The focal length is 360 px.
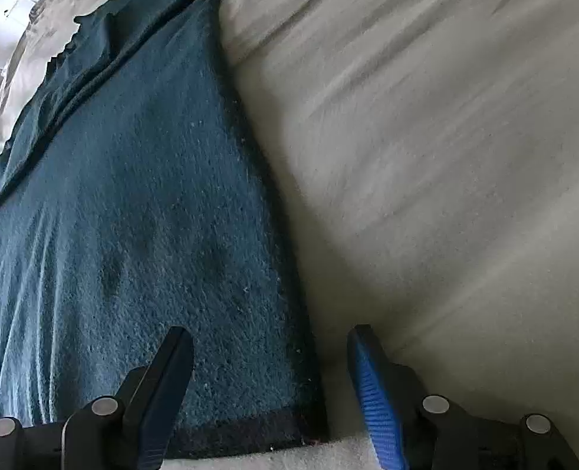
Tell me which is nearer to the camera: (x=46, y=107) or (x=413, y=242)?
(x=413, y=242)

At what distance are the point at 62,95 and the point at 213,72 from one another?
1.018 ft

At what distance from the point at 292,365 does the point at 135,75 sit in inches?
11.05

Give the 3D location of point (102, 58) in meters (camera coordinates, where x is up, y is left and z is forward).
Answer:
(0.203, 0.210, 0.341)

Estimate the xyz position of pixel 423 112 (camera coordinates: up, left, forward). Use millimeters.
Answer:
(51, -56, 139)

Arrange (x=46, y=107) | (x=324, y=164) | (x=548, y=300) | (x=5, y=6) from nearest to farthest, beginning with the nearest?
(x=548, y=300) → (x=324, y=164) → (x=46, y=107) → (x=5, y=6)

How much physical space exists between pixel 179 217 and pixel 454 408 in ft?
0.525

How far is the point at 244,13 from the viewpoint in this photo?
228mm

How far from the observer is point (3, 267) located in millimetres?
346

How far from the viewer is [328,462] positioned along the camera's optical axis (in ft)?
0.394

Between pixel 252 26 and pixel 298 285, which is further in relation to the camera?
pixel 252 26

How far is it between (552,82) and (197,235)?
7.07 inches

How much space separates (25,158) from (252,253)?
42.9 cm

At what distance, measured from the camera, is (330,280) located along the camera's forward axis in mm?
142

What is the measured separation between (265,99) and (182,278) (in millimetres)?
105

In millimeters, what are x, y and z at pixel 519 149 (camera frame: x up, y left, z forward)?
(32, -87, 115)

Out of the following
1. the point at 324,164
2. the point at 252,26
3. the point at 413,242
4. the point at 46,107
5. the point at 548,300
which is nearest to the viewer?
the point at 548,300

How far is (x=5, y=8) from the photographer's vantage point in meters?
1.365

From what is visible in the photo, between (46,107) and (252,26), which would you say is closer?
(252,26)

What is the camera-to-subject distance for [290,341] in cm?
13.5

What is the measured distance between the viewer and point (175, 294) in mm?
173

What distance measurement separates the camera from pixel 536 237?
0.346ft

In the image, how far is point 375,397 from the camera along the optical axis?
87mm
